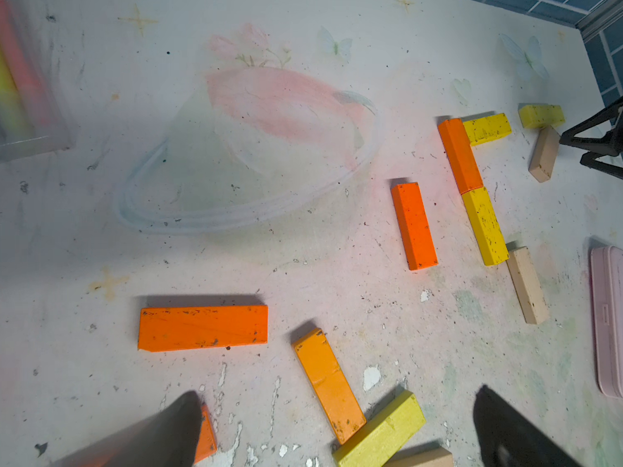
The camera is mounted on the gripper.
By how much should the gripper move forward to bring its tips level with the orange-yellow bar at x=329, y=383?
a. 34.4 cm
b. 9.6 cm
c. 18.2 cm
b
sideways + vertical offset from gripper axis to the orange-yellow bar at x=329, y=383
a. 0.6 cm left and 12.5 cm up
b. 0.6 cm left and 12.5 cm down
b
